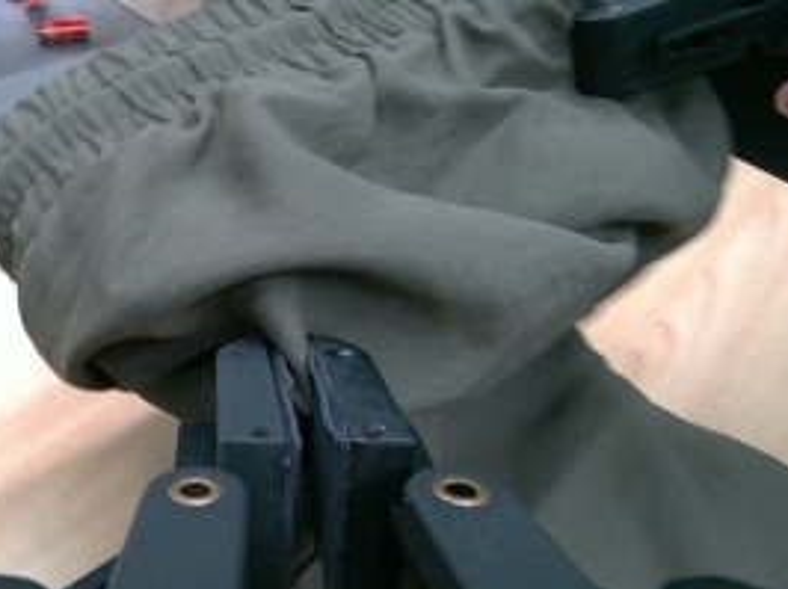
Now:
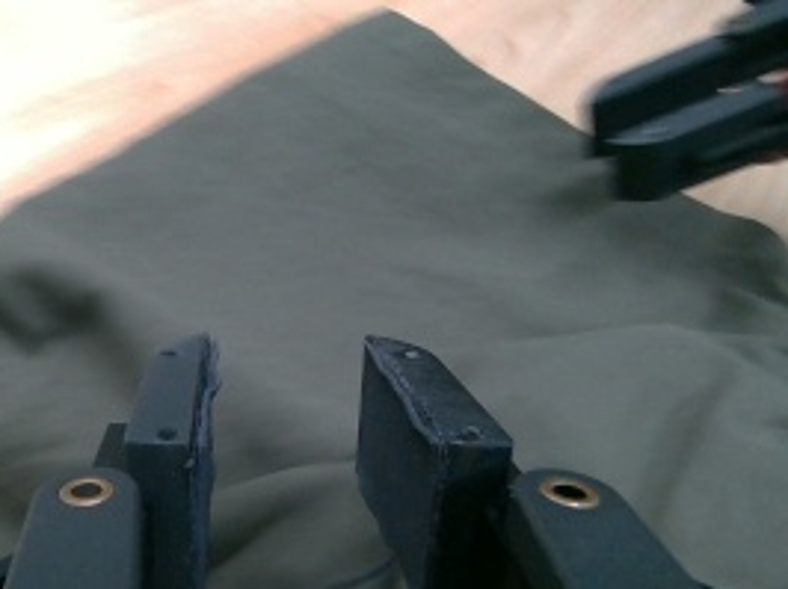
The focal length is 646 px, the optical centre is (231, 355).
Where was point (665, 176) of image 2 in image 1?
moved
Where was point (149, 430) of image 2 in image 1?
on the gripper
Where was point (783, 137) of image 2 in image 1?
moved
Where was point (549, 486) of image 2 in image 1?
on the gripper
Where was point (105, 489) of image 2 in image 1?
on the gripper
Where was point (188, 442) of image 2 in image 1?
on the gripper
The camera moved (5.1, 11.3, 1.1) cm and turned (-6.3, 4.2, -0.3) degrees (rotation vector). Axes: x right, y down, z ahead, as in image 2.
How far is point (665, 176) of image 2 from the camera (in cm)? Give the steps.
In image 1: it moved, so can't triangulate
Depth ≈ 18.6 cm
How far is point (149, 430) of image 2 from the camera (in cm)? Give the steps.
In image 1: it moves with the camera, so can't triangulate
Depth ≈ 7.8 cm
